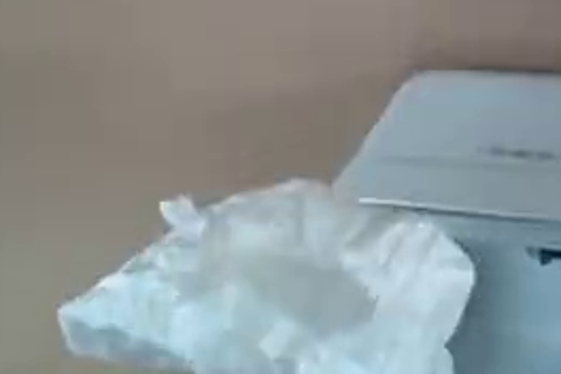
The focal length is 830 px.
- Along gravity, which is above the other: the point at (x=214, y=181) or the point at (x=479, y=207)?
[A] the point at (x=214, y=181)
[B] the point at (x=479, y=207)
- [B]
